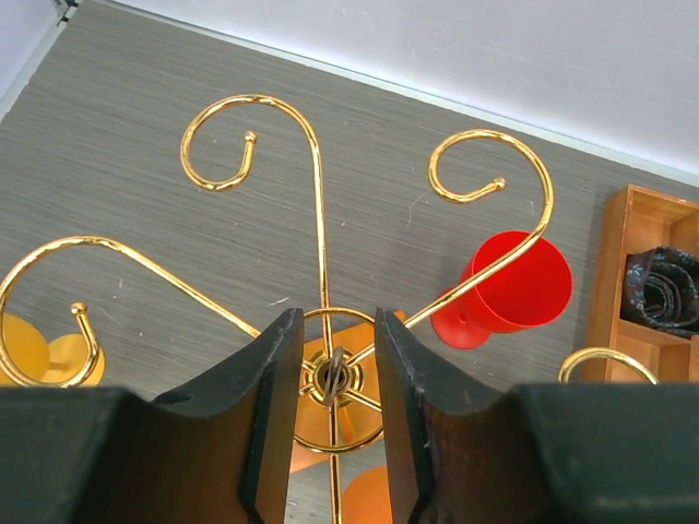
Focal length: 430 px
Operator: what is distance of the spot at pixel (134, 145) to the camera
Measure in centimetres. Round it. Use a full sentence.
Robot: The spot at pixel (134, 145) lies at roughly 55 centimetres from the camera.
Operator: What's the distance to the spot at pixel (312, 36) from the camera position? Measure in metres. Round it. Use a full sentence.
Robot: The spot at pixel (312, 36) sits 0.58 metres from the camera.
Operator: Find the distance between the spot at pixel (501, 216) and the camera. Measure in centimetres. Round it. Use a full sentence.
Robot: Along the camera's viewing axis, the spot at pixel (501, 216) is 55 centimetres out.
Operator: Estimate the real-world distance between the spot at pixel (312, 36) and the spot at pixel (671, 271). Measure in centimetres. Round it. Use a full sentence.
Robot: The Euclidean distance from the spot at pixel (312, 36) to the spot at pixel (671, 271) measures 53 centimetres.
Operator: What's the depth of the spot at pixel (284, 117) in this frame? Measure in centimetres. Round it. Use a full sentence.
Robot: The camera is separated from the spot at pixel (284, 117) by 57 centimetres.
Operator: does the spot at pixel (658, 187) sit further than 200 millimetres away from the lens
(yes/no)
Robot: Yes.
